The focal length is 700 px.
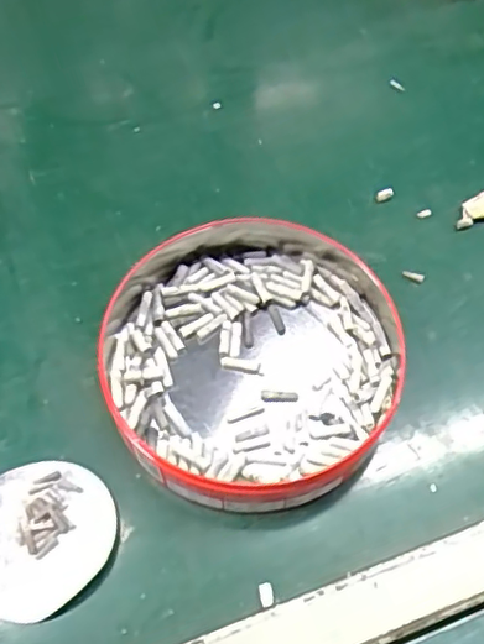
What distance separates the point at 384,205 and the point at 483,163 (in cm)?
11.9

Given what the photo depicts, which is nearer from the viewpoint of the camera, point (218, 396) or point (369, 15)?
point (218, 396)

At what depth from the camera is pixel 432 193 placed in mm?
723

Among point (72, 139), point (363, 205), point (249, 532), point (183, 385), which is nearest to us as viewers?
point (249, 532)

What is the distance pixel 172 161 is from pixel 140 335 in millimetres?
230

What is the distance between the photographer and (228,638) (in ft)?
1.74

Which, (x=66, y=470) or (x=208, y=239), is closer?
(x=66, y=470)

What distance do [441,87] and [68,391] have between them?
0.53 metres

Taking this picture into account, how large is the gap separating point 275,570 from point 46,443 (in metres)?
0.22

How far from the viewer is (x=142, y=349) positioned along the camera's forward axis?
0.65m

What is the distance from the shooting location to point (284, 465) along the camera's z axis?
0.59 metres

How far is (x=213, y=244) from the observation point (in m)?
0.70

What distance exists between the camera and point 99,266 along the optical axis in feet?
2.32

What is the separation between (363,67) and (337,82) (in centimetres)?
4.0

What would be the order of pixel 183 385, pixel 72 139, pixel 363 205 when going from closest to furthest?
1. pixel 183 385
2. pixel 363 205
3. pixel 72 139

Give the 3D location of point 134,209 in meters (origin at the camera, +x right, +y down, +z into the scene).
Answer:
(-0.112, -0.119, 0.743)

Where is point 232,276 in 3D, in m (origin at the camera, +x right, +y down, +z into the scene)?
(-0.009, -0.045, 0.676)

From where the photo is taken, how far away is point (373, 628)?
523mm

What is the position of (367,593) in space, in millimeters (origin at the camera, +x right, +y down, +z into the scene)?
(95, 205, 535)

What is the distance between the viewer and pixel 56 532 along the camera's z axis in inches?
22.66

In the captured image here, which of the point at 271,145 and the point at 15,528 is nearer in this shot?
the point at 15,528

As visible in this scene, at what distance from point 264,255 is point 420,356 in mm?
180

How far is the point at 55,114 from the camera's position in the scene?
0.83 metres
